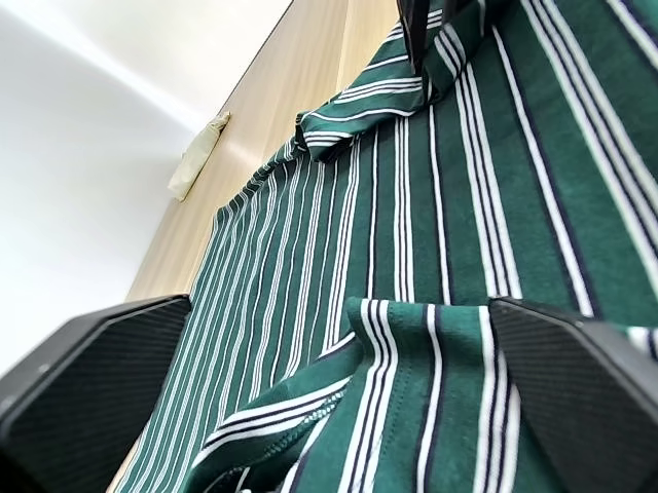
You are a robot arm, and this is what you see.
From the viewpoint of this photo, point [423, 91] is 17.7 centimetres away.
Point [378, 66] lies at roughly 20.7 centimetres from the camera.
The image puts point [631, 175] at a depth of 9.1 centimetres.
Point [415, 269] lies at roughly 13.7 centimetres from the camera.
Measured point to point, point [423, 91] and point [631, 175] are 11.8 centimetres apart.
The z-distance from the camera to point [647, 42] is 10.0 centimetres.
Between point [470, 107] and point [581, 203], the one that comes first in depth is point [581, 203].
